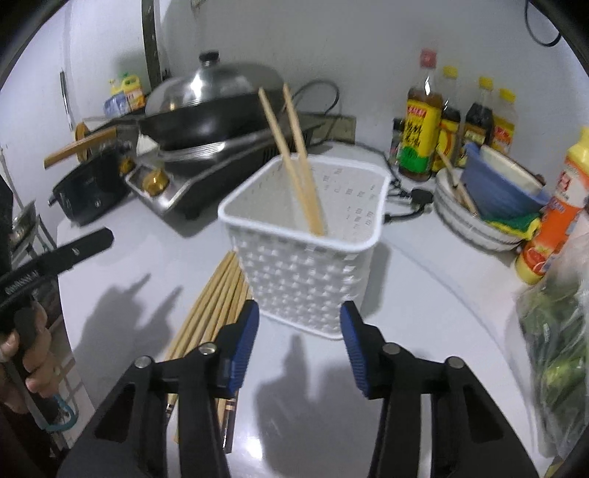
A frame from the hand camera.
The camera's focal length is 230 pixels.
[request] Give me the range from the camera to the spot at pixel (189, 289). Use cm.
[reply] 23.6 cm
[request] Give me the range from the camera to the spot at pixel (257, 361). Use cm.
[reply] 17.6 cm
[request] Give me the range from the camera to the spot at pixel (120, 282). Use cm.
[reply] 24.4 cm
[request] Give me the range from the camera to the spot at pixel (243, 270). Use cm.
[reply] 16.6 cm
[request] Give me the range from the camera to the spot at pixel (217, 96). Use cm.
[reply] 27.8 cm
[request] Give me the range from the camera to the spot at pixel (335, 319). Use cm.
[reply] 16.2 cm
